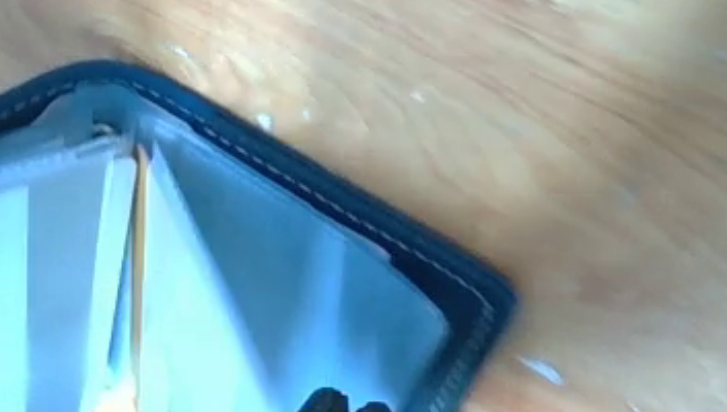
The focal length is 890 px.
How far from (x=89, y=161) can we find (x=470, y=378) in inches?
2.83

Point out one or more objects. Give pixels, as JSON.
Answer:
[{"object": "clear sleeve", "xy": [241, 320]}]

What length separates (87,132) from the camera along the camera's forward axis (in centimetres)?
14.7

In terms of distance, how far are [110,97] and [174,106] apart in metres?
0.012

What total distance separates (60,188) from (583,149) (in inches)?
3.22

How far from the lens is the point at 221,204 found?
14.7 cm

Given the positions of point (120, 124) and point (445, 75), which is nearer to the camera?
point (445, 75)

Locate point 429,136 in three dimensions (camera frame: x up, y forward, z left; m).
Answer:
(0.010, 0.128, -0.009)

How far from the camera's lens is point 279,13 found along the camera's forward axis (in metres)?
0.128

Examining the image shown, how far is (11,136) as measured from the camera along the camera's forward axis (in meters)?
0.144

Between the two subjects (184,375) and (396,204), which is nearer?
(396,204)

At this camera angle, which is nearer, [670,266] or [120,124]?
[670,266]

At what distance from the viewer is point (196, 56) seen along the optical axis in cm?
14.1

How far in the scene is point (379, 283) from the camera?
140mm

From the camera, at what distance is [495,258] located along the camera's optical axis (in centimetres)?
13.5

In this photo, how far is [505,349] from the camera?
14.6 centimetres

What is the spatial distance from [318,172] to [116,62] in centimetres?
3.9

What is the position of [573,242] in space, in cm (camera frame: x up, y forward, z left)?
(-0.5, 12.6, -3.0)
